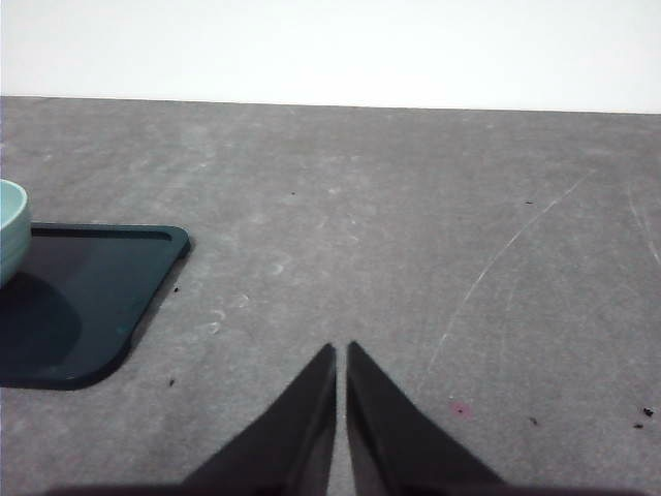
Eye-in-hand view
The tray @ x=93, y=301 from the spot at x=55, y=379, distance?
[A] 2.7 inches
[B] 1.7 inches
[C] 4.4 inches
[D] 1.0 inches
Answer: [A] 2.7 inches
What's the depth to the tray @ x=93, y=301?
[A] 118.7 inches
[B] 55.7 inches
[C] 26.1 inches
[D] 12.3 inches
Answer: [D] 12.3 inches
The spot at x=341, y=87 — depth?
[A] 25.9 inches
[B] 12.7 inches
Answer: [A] 25.9 inches
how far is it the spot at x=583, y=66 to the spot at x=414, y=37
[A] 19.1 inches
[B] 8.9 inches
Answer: [B] 8.9 inches
